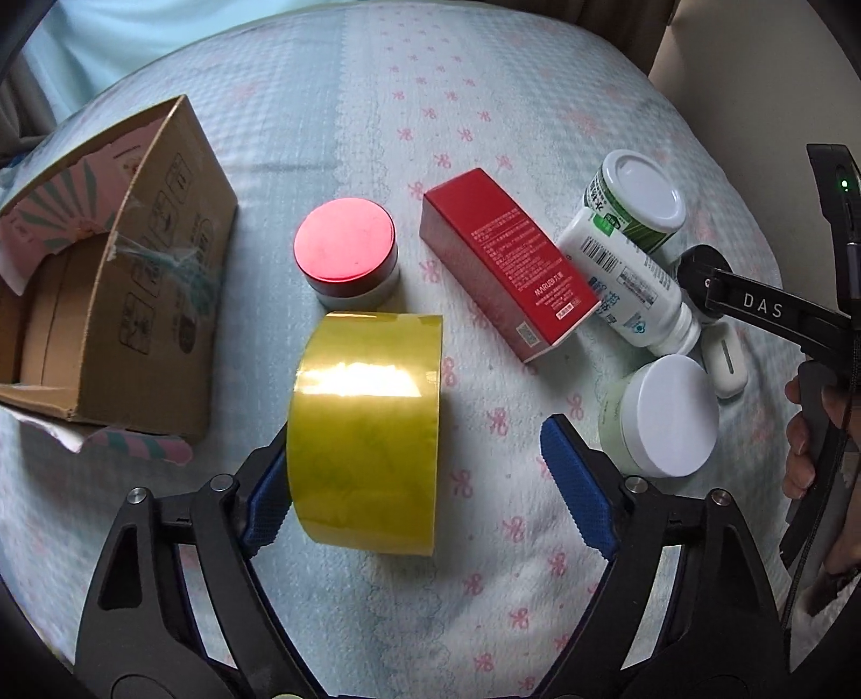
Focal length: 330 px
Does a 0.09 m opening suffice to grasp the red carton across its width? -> Yes.
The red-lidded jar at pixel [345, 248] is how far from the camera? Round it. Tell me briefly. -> Maybe 0.15 m.
